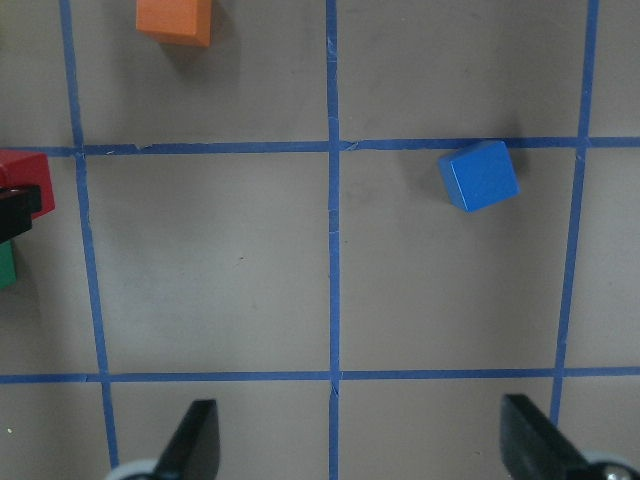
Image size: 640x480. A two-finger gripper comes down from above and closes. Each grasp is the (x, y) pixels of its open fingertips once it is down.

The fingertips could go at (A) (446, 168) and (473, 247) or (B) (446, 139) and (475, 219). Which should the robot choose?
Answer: B

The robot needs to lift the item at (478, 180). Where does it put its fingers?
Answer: [[468, 134], [483, 213]]

